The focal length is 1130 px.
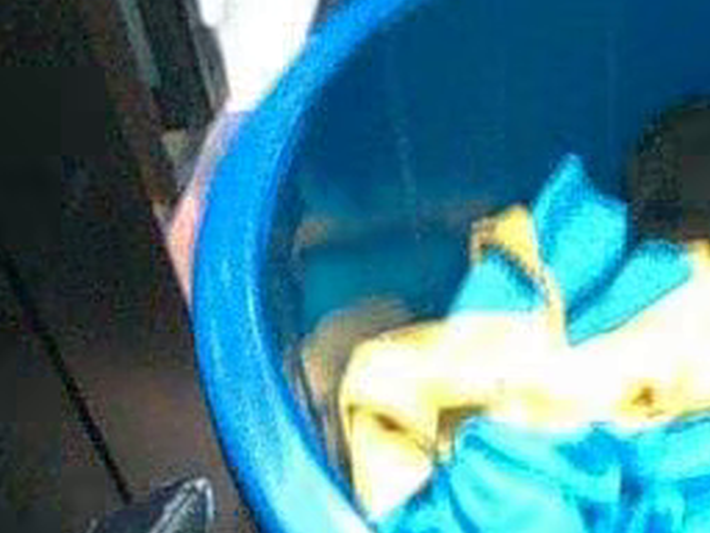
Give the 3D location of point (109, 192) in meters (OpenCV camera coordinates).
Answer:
(-0.082, -0.024, 0.382)

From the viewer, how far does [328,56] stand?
288 millimetres

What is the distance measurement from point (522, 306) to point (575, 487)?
68 millimetres

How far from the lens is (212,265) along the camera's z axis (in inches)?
9.36

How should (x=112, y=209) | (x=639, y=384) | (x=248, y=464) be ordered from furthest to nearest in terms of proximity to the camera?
1. (x=112, y=209)
2. (x=639, y=384)
3. (x=248, y=464)

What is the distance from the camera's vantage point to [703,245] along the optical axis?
1.198ft

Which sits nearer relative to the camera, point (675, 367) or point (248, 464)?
point (248, 464)

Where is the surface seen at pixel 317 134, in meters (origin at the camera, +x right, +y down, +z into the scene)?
(-0.009, -0.031, 0.282)

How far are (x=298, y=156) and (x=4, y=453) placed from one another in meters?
0.10

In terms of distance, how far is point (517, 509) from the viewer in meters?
0.30

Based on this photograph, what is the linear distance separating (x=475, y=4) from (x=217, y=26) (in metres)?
0.94

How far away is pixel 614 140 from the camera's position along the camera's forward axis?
379mm

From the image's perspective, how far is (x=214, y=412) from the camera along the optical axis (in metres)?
0.21

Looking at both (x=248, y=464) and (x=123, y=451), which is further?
(x=123, y=451)

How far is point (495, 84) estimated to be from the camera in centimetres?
34.6

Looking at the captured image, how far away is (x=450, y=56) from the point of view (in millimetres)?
329

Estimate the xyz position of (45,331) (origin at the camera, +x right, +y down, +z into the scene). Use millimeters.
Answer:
(-87, 19, 317)

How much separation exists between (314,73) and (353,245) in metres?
0.05

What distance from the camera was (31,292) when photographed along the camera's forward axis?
1.023 ft

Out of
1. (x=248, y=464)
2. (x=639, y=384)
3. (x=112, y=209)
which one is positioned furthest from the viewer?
(x=112, y=209)

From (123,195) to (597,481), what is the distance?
190 mm

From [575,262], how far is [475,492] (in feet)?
0.33

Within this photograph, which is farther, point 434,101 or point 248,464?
point 434,101
